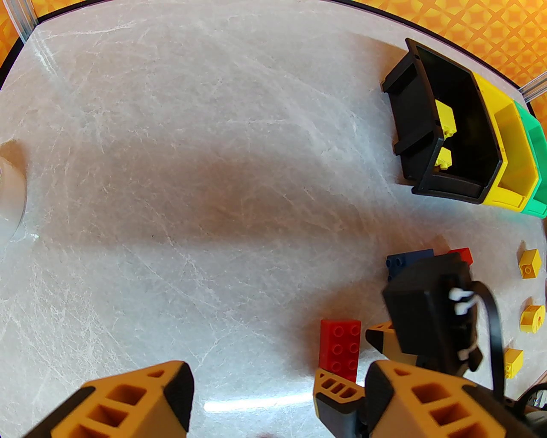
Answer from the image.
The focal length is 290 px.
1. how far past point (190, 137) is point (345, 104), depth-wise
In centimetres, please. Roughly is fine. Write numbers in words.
four centimetres
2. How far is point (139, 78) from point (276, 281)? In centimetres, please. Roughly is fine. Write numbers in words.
twenty-six centimetres
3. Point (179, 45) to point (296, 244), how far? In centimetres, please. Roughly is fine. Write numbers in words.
twenty-six centimetres
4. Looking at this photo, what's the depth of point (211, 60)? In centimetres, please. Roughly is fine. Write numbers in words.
twenty-seven centimetres
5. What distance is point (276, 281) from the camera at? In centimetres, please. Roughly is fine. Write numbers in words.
twenty-five centimetres
